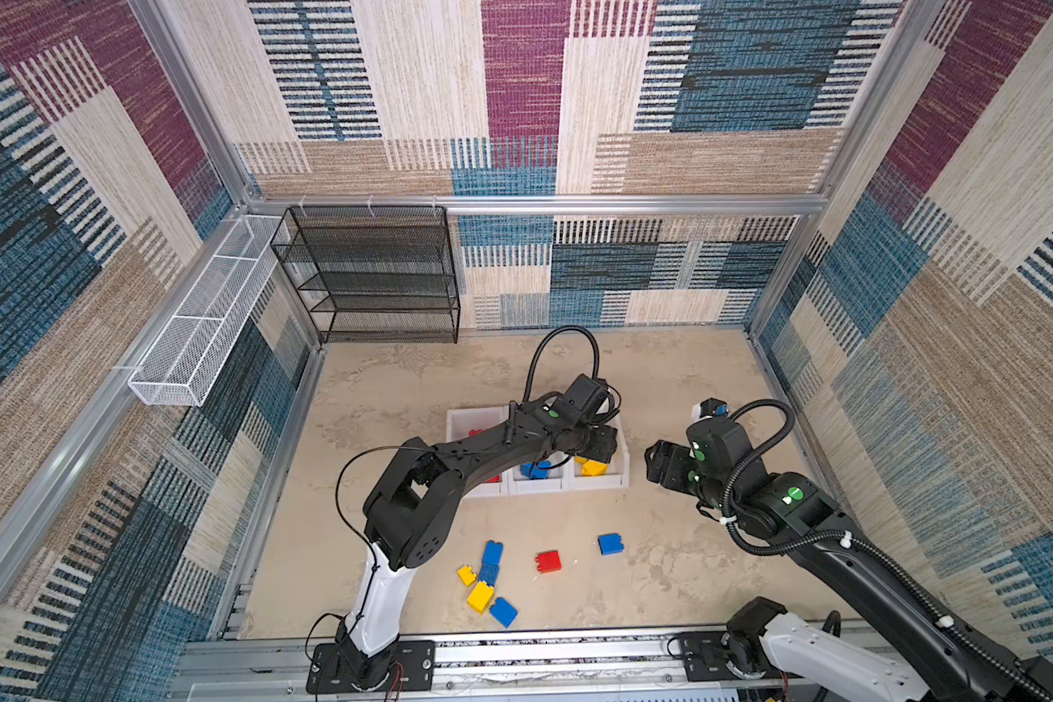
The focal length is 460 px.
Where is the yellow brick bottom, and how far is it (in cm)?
(479, 599), 79.4 cm
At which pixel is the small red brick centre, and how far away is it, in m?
(546, 562), 0.850 m
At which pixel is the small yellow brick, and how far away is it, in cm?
(466, 575), 83.1 cm
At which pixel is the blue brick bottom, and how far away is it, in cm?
(502, 609), 80.2 cm
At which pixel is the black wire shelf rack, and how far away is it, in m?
(359, 273), 1.116 m
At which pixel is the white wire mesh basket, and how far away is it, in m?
(184, 360), 0.718 m
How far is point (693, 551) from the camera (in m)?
0.868
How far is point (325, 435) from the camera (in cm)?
103.5
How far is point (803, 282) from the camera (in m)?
1.058
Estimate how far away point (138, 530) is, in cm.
68.7
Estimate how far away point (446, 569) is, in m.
0.845
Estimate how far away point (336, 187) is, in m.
0.941
